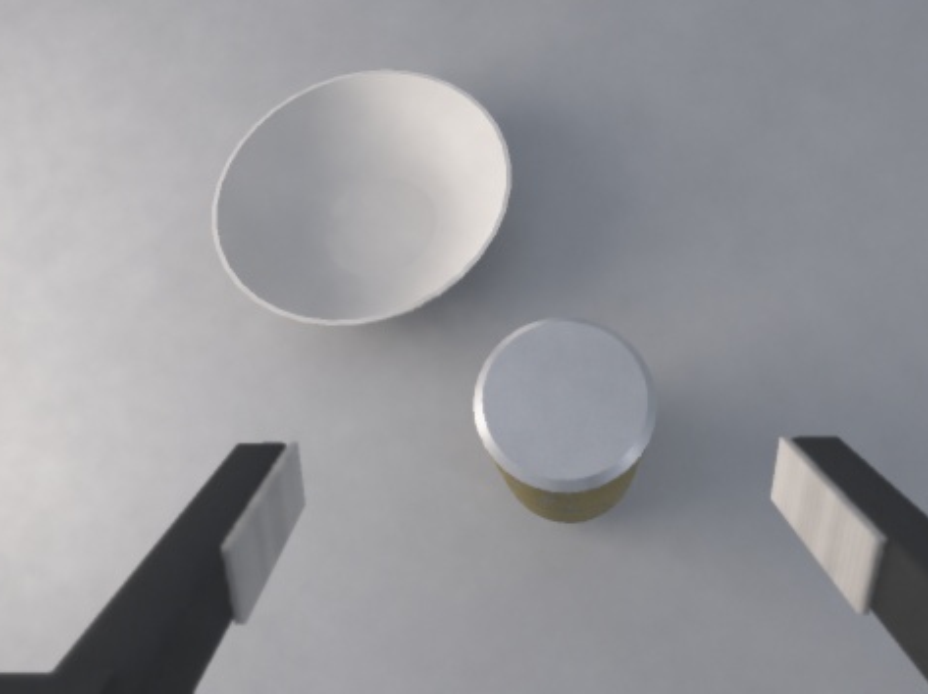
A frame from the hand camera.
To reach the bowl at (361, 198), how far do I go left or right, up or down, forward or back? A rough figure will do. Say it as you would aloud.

Left by ten centimetres, up by three centimetres, forward by thirty-two centimetres

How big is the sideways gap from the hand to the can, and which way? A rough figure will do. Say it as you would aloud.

Right by two centimetres

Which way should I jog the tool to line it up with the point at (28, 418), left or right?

Left

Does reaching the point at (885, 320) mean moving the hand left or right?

Right

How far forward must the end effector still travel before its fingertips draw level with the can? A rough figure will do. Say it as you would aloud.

Ten centimetres

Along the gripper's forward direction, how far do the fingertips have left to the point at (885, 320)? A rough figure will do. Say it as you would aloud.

Twenty-two centimetres

